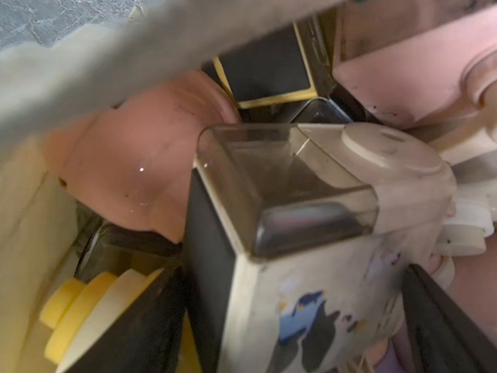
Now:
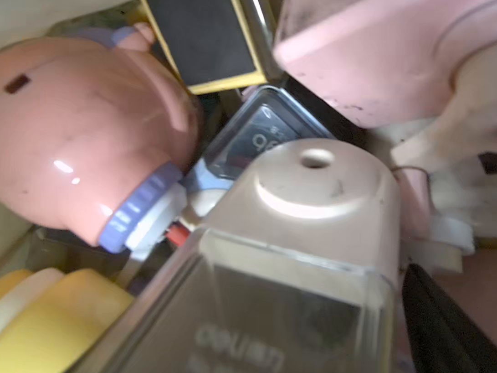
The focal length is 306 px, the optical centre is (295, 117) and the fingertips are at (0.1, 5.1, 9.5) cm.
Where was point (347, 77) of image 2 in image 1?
[392, 90]
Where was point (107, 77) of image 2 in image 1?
[186, 95]
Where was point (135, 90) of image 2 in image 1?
[207, 102]
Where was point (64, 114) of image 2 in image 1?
[159, 125]
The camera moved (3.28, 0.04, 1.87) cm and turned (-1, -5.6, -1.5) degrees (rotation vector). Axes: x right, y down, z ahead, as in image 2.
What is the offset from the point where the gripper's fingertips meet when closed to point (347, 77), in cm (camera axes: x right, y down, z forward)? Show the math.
Match in image 1: (392, 90)
Lens distortion: small
Without the rotation = (392, 90) rotated by (1, 5.6, 1.5) degrees = (427, 87)
Shift in x = 427 - 347 = 80 px
Pixels from centre = 427 - 295 = 132 px
Depth = (focal length * move right - pixels from centre * move ahead) / shift = (306 * 3.28 - 132 * 1.87) / 80 = (1003.68 - 246.84) / 80 = 756.84 / 80 = 9.5 cm
Right of the camera = (x - centre x) * depth / focal length = (347 - 295) * 9.5 / 306 = 1.6 cm
Down from the camera = (y - centre y) * depth / focal length = (77 - 117) * 9.5 / 306 = -1.2 cm
From the fingertips = (right, down, depth) - fingertips = (1.6, -1.2, 9.5) - (0.1, 5.1, 9.5) = (1.5, -6.3, 0.0) cm
Would the fingertips close on that exact spot? no
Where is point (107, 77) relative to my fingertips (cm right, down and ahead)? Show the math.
Match in image 1: (186, 95)
Lens distortion: small
Without the rotation = (186, 95) rotated by (1, 5.6, 1.5) degrees = (219, 88)
Shift in x = 219 - 107 = 112 px
Pixels from centre = 219 - 295 = -76 px
Depth = (focal length * move right - pixels from centre * move ahead) / shift = (306 * 3.28 - (-76) * 1.87) / 112 = (1003.68 - (-142.12)) / 112 = 1145.8 / 112 = 10.2 cm
Right of the camera = (x - centre x) * depth / focal length = (107 - 295) * 10.2 / 306 = -6.3 cm
Down from the camera = (y - centre y) * depth / focal length = (77 - 117) * 10.2 / 306 = -1.3 cm
From the fingertips = (right, down, depth) - fingertips = (-6.3, -1.3, 10.2) - (0.1, 5.1, 9.5) = (-6.4, -6.4, 0.7) cm
Would the fingertips close on that exact spot? no
